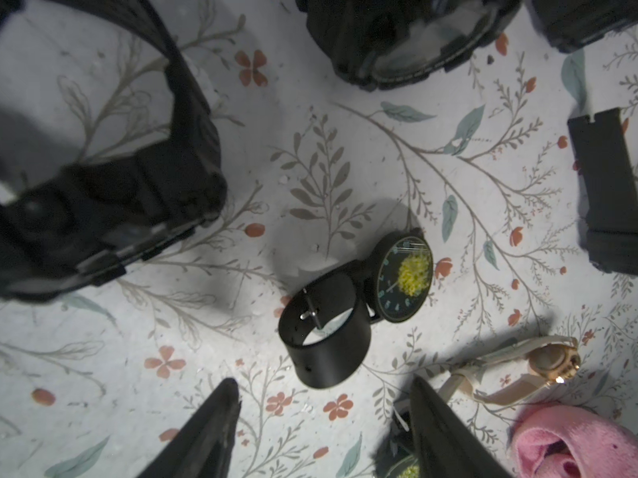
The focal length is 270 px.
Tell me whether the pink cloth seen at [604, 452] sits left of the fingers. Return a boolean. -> False
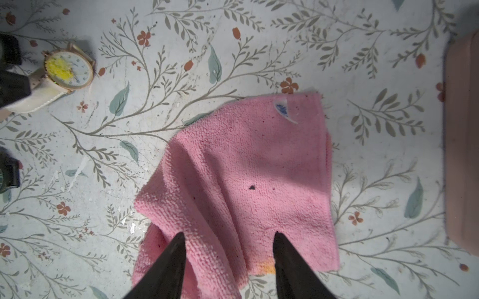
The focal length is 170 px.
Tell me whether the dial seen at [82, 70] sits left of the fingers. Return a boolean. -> True
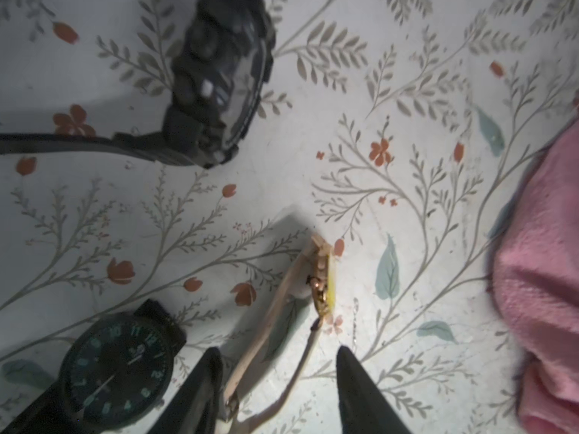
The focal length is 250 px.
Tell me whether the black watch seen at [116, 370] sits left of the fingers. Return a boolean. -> True
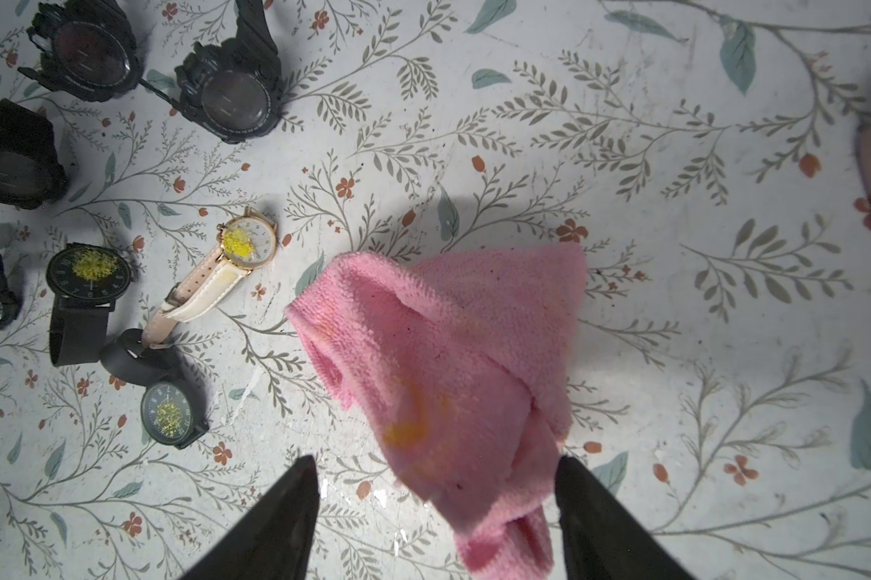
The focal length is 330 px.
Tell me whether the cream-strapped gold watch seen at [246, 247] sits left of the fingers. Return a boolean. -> True
